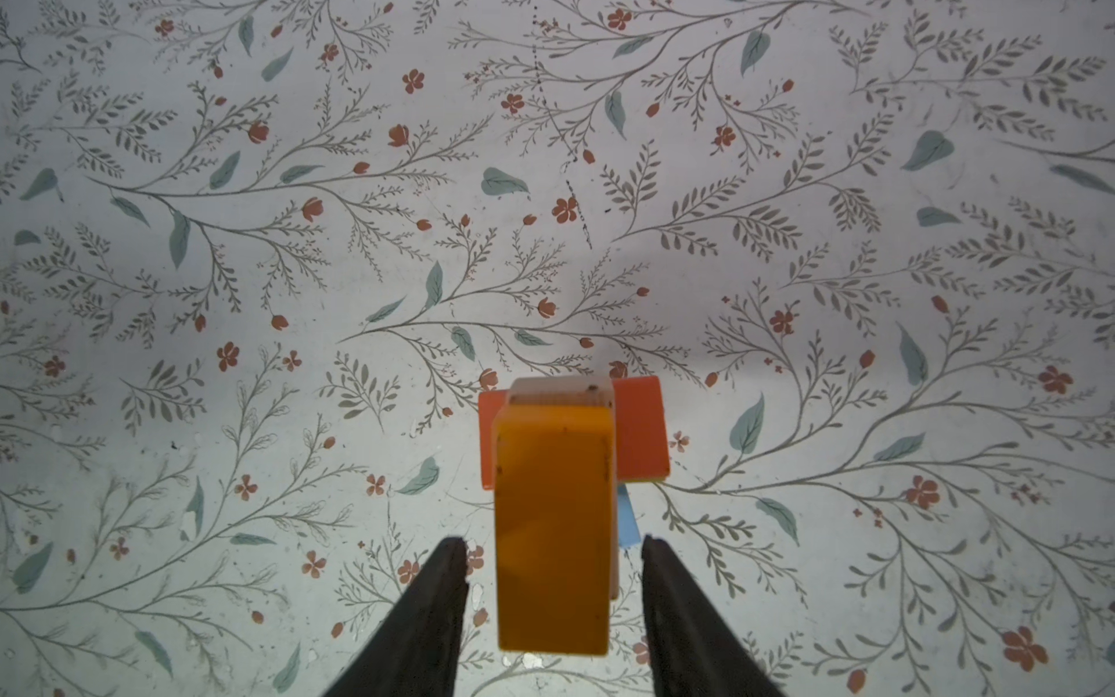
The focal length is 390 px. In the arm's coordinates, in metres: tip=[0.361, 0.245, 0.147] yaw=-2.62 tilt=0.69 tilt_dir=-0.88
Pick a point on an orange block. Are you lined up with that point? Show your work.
Orange block: at (553, 512)
Where the gripper would land if lowered straight down: (549, 561)
Offset right in the picture ≈ 0.004 m
Offset up in the picture ≈ 0.014 m
Picture right, in the arm's axes = (cos(yaw), sin(yaw)) = (cos(-2.62), sin(-2.62)) = (-0.867, -0.498)
Picture up, in the arm's axes = (-sin(yaw), cos(yaw)) = (0.498, -0.867)
Move = offset right × picture right + offset up × picture up = 0.004 × (-0.867, -0.498) + 0.014 × (0.498, -0.867) = (0.004, -0.014) m
Goal = tip + move = (0.361, 0.245) + (0.004, -0.014) = (0.365, 0.231) m
Distance to move = √(0.004² + (-0.014)²) = 0.015 m
Lined up (within 0.02 m)? 0.015 < 0.02, so yes
